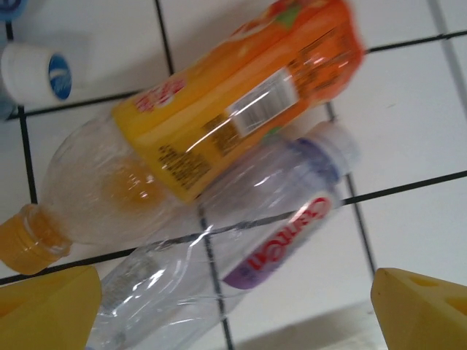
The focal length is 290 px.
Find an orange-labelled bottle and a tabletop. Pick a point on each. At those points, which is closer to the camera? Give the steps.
Orange-labelled bottle: pixel (233, 109), depth: about 13.3 cm
Tabletop: pixel (408, 109), depth: about 20.0 cm
Depths: 13.3 < 20.0
Answer: orange-labelled bottle
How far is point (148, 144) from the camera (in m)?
0.12
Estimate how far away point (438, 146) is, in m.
0.20
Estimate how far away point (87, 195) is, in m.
0.13
